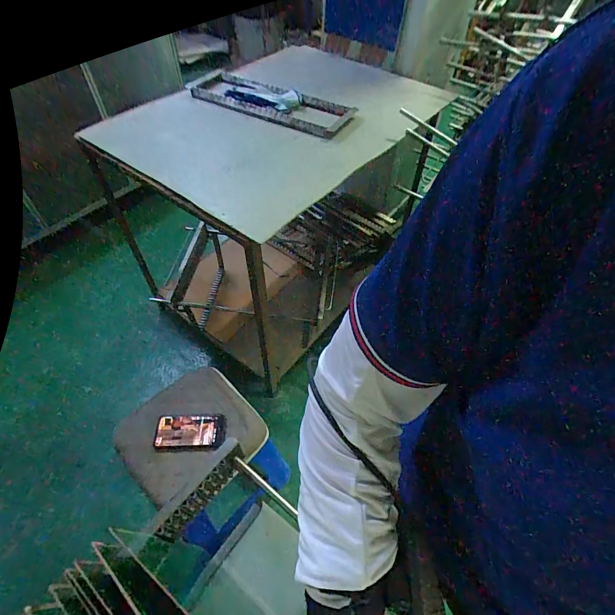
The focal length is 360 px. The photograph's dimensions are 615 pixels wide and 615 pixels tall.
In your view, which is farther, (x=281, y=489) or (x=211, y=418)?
(x=281, y=489)

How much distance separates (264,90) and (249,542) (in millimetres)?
1495

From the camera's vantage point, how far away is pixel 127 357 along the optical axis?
5.093ft

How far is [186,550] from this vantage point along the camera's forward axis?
2.240 feet

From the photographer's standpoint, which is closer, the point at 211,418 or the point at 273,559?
the point at 273,559

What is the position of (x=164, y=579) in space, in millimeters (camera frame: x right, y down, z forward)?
(-260, 493, 653)

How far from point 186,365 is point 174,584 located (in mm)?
1003

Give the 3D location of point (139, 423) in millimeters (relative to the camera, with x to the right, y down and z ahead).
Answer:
(-424, 294, 909)

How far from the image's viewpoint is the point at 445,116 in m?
1.268

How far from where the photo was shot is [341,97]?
4.322 ft

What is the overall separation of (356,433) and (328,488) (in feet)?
0.164

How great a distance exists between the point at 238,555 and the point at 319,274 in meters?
1.273

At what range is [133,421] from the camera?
91.0 cm

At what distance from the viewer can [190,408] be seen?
3.085 feet

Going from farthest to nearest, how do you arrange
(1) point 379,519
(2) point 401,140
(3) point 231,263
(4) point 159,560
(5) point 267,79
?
(3) point 231,263, (5) point 267,79, (2) point 401,140, (4) point 159,560, (1) point 379,519

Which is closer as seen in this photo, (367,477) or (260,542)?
(367,477)

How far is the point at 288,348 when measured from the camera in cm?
145.7

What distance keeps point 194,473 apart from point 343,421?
0.680 meters

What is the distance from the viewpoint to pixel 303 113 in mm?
1302

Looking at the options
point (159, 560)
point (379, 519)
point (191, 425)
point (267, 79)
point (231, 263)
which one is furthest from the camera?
point (231, 263)

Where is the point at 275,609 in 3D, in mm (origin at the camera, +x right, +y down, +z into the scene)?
(-55, 524, 626)

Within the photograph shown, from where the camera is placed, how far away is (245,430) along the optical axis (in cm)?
91.0

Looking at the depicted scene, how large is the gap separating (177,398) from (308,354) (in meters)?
0.651
